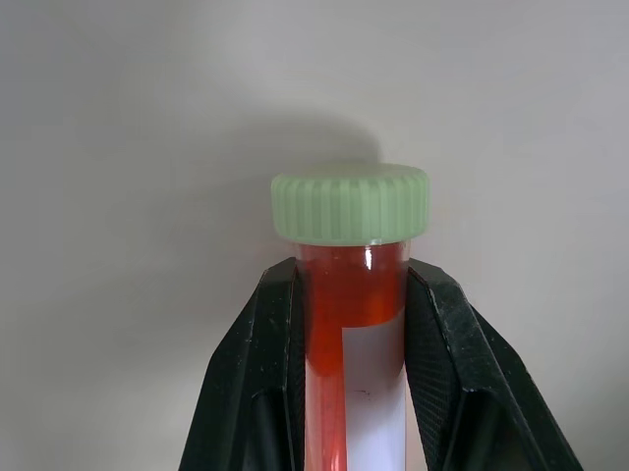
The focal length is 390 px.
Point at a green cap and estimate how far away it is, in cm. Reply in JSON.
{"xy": [339, 203], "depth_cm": 7.2}
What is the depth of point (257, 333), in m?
0.068
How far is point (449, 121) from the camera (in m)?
0.098
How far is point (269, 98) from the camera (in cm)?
9.7
